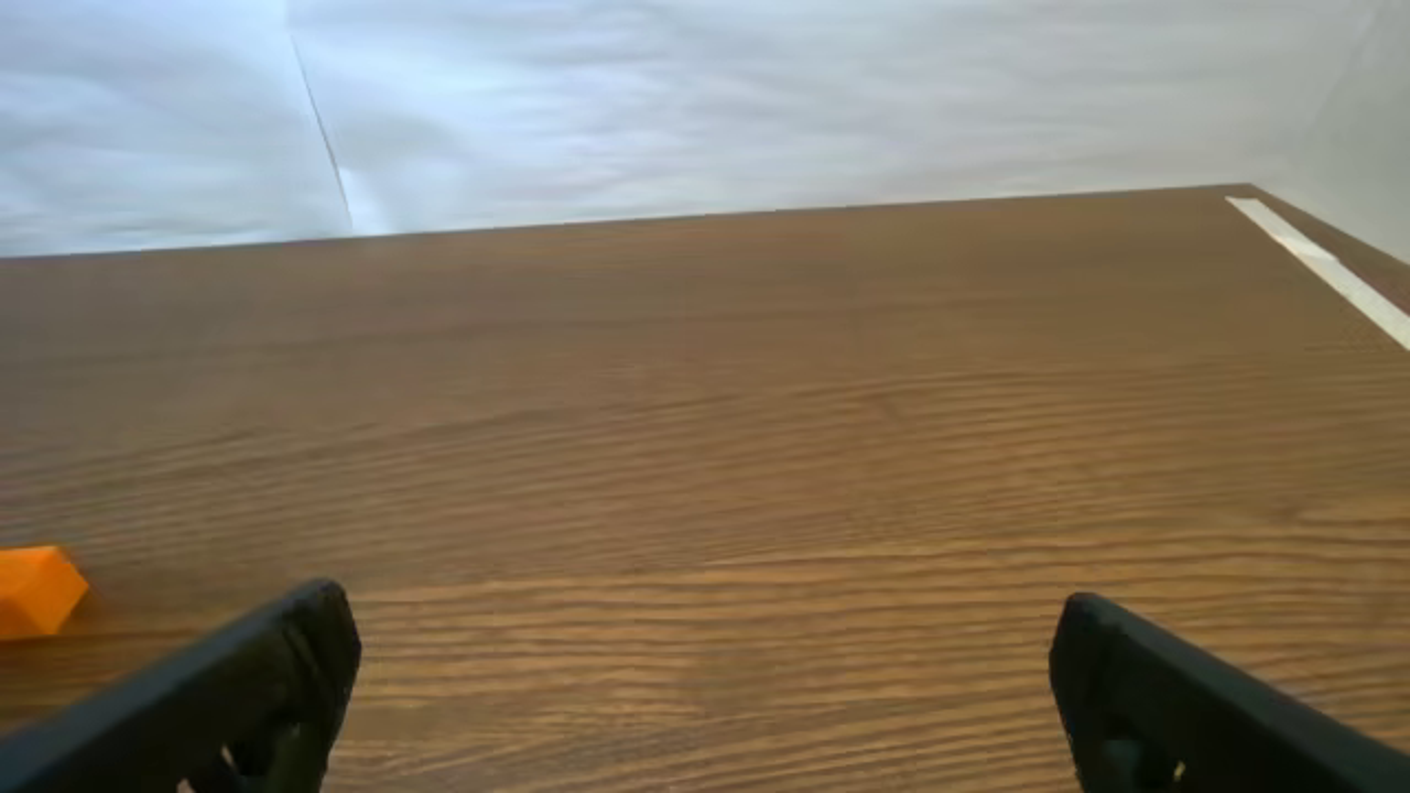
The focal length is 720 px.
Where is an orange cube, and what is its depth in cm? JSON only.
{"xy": [40, 593], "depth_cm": 29.4}
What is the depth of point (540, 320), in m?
0.490
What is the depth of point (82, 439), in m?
0.398
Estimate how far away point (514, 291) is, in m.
0.525
